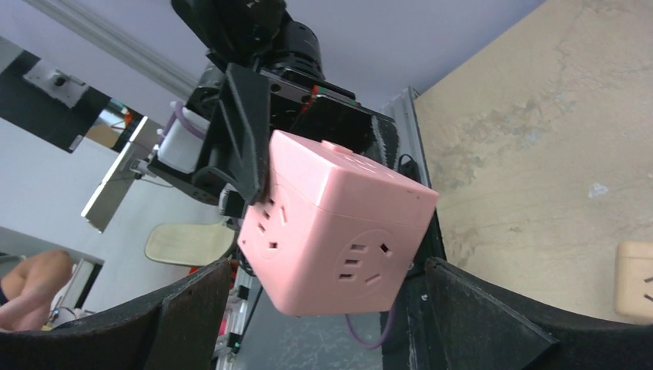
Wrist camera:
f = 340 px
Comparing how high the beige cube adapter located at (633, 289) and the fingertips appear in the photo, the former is lower.
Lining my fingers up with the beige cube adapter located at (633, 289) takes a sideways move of 22.0 cm right.
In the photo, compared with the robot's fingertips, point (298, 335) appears lower.
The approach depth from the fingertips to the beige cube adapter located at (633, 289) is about 2.9 cm.
